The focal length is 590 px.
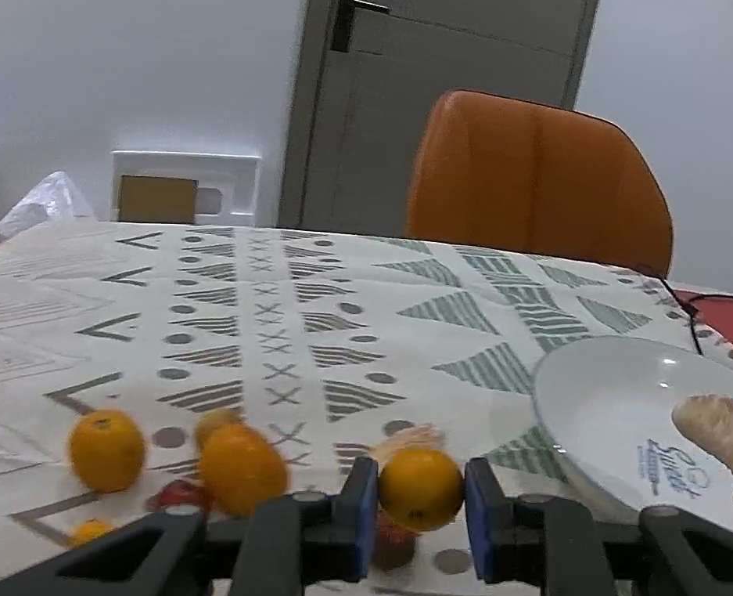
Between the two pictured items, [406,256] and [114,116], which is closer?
[406,256]

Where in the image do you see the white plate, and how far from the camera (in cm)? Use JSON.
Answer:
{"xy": [595, 414], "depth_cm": 33.9}

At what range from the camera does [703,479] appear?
0.974 ft

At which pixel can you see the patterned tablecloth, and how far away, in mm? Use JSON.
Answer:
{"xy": [290, 320], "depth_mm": 411}

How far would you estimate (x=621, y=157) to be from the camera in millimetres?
898

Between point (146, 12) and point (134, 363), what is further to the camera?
point (146, 12)

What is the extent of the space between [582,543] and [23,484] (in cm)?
25.5

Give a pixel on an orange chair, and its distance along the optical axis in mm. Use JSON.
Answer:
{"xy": [540, 183], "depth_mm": 897}

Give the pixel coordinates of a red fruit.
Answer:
(182, 494)

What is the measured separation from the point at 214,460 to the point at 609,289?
46.9 centimetres

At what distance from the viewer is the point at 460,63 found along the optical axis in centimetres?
168.3

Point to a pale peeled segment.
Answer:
(413, 438)

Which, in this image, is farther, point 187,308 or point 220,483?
point 187,308

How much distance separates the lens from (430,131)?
800 millimetres

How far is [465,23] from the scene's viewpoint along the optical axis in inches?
64.22

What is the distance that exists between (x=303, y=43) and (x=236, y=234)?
1.246 m

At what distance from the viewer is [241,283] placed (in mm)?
460

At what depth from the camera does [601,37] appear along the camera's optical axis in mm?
1616

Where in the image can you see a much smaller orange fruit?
(91, 529)

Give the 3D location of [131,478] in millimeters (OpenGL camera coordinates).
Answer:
(-110, -81, -244)

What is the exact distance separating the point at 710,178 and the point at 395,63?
3.170 feet

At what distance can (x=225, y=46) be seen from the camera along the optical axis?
1568 millimetres

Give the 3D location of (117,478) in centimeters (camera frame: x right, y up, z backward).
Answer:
(-11.5, -8.0, -23.9)
